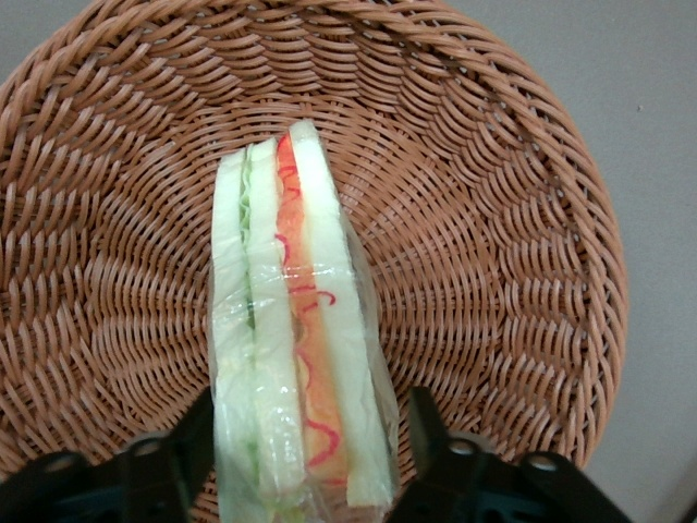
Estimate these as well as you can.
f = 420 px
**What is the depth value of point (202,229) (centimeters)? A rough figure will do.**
21 centimeters.

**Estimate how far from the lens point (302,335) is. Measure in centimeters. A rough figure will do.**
13 centimeters.

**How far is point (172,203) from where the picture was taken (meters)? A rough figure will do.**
0.21 meters.

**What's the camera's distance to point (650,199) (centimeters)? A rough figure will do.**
22 centimeters.

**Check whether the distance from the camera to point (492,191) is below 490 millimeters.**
Yes.

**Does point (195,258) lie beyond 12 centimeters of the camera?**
Yes.

